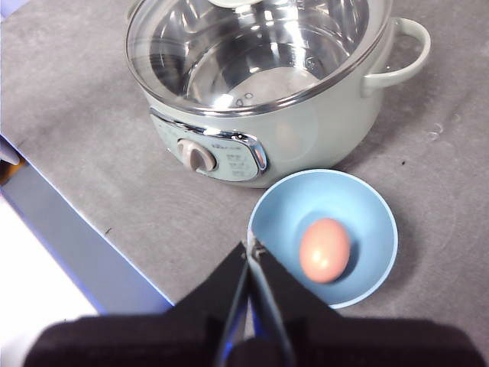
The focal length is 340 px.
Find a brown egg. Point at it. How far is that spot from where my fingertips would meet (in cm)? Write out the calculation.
Where the fingertips would meet: at (253, 265), depth ≈ 12.3 cm
Brown egg: at (325, 249), depth ≈ 29.3 cm
Forward = object depth - fingertip depth = 29.3 - 12.3 = 17.0 cm
Right of the fingertips ≈ 6.2 cm
Down from the fingertips ≈ 2.7 cm
Straight-line distance = √(forward² + right² + down²) = √(17.0² + 6.2² + 2.7²) = 18.3 cm
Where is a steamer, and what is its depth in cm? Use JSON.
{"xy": [306, 130], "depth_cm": 28.3}
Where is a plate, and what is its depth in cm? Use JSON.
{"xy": [372, 200], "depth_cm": 29.7}
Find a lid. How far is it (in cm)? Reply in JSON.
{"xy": [252, 53], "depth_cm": 43.2}
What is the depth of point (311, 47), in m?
0.412
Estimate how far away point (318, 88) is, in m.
0.256
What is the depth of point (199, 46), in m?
0.400
